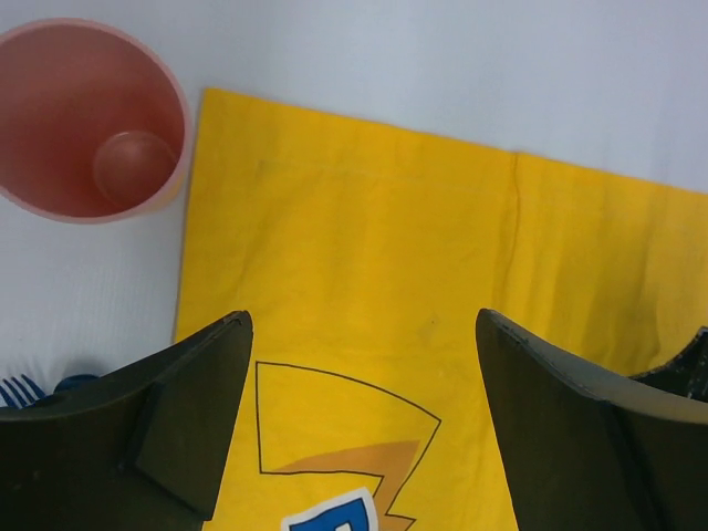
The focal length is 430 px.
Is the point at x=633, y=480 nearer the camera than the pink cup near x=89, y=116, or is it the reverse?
the point at x=633, y=480
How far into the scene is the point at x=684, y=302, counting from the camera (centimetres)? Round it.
around 47 centimetres
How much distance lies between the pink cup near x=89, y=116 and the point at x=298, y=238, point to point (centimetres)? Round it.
around 16 centimetres
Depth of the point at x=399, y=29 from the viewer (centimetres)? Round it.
around 36 centimetres
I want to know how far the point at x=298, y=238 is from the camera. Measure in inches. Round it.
around 13 inches
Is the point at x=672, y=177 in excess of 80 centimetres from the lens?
nope
